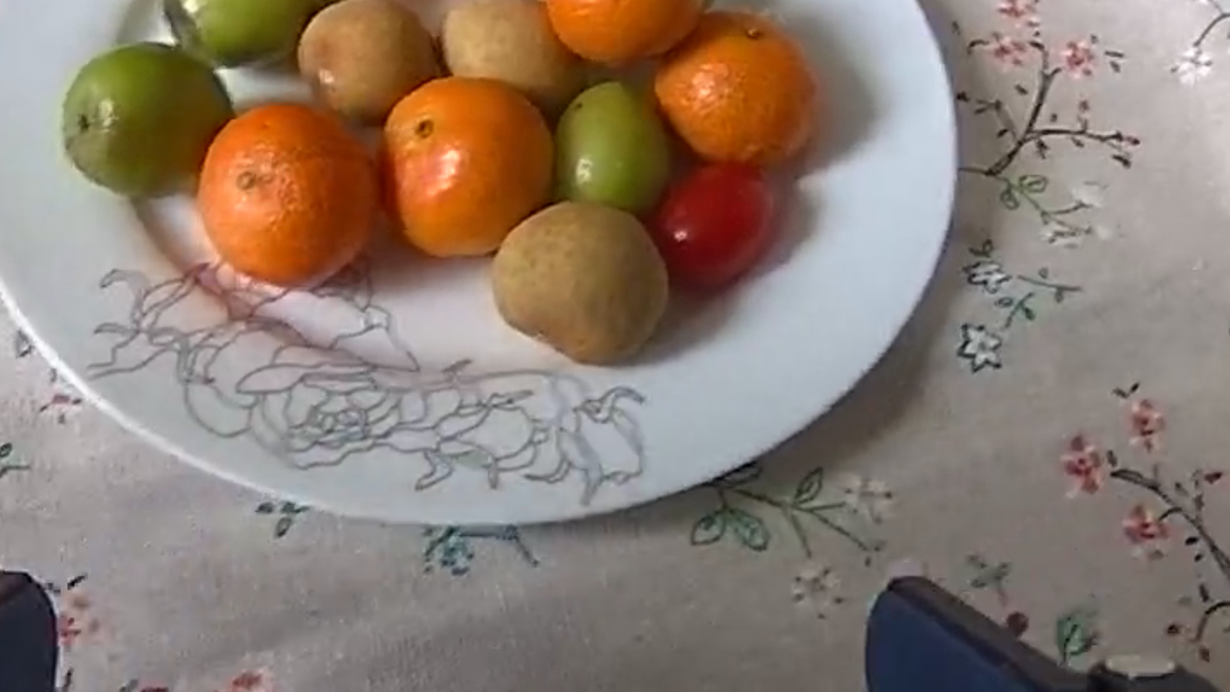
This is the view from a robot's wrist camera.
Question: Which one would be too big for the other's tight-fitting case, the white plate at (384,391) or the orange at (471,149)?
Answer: The white plate.

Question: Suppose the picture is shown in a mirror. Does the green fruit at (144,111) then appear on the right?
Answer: Yes.

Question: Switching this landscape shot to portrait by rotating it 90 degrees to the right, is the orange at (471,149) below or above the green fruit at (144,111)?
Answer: Below.

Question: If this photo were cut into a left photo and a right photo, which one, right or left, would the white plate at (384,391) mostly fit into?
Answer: Left.

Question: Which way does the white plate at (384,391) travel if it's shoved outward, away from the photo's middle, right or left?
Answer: Left.

